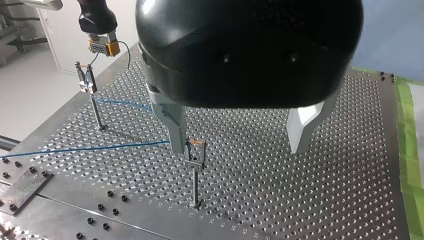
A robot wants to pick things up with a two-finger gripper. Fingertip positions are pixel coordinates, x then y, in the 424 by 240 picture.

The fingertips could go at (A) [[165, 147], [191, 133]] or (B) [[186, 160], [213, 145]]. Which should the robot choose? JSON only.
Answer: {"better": "B", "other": "misses"}

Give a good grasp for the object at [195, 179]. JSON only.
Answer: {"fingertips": [[185, 135], [208, 168]]}

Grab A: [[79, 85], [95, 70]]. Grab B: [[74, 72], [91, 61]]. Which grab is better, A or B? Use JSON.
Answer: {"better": "A", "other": "misses"}

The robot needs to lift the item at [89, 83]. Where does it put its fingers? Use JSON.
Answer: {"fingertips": [[77, 83], [95, 71]]}

